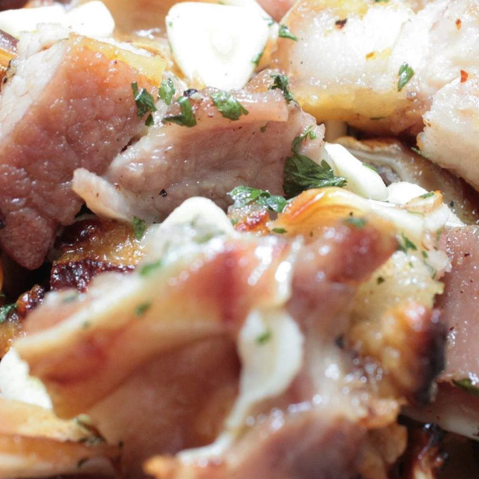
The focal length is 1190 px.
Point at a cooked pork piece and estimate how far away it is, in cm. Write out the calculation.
Position in the image: (211, 321)
Opposite edges: (32, 315), (393, 412)
Size in pixels = sqrt((393 - 32)^2 + (412 - 315)^2) = 374 px
Real size ≈ 4.0 cm
Depth = focal length * real size / size in pixels = 1190 * 4.0 / 374 = 12.7 cm
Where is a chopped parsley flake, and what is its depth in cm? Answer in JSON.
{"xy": [306, 171], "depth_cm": 16.5}
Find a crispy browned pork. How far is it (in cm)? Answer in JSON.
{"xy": [49, 136], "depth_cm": 15.5}
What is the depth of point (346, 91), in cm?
18.1
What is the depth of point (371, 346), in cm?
13.6
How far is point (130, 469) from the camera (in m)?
0.138
